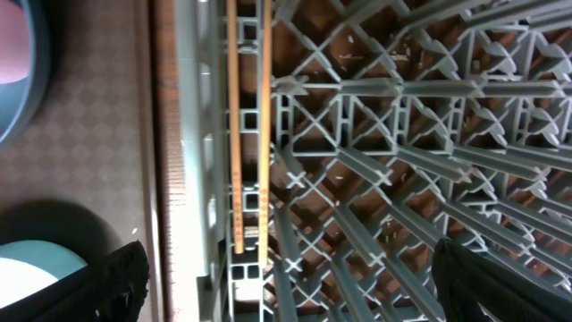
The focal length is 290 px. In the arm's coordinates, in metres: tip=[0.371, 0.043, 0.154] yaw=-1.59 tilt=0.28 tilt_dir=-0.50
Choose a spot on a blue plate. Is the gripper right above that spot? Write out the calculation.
Blue plate: at (22, 111)
Spot straight below the gripper: (260, 172)
Error right in the image ≈ -0.149 m
Error up in the image ≈ 0.048 m
Image right, in the arm's axes = (cos(yaw), sin(yaw)) = (cos(-1.59), sin(-1.59)) = (-0.019, -1.000)
Image up, in the arm's axes = (-sin(yaw), cos(yaw)) = (1.000, -0.019)
Move = error right * image right + error up * image up = -0.149 * (-0.019, -1.000) + 0.048 * (1.000, -0.019) = (0.051, 0.148) m
Goal = tip + move = (0.371, 0.043) + (0.051, 0.148) = (0.422, 0.191) m
Length of the move = sqrt(0.051^2 + 0.148^2) = 0.157 m
Lined up (within 0.02 m)? 0.157 >= 0.02, so no
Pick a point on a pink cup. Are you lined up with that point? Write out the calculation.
Pink cup: at (14, 35)
Spot straight below the gripper: (260, 172)
Error right in the image ≈ -0.173 m
Error up in the image ≈ 0.100 m
Image right, in the arm's axes = (cos(yaw), sin(yaw)) = (cos(-1.59), sin(-1.59)) = (-0.019, -1.000)
Image up, in the arm's axes = (-sin(yaw), cos(yaw)) = (1.000, -0.019)
Move = error right * image right + error up * image up = -0.173 * (-0.019, -1.000) + 0.100 * (1.000, -0.019) = (0.103, 0.171) m
Goal = tip + move = (0.371, 0.043) + (0.103, 0.171) = (0.474, 0.214) m
Length of the move = sqrt(0.103^2 + 0.171^2) = 0.200 m
Lined up (within 0.02 m)? 0.200 >= 0.02, so no
